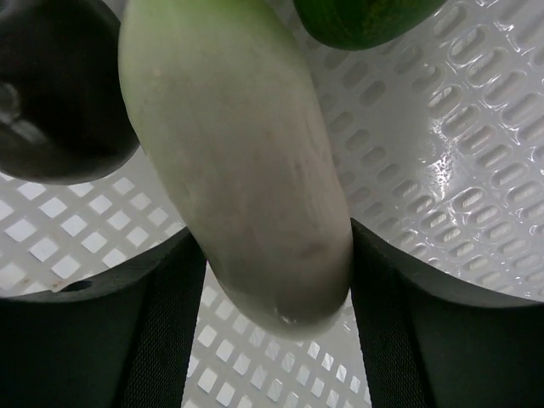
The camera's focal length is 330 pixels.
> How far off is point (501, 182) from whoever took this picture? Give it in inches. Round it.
5 in
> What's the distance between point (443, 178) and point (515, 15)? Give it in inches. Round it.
2 in
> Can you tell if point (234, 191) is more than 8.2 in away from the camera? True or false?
False
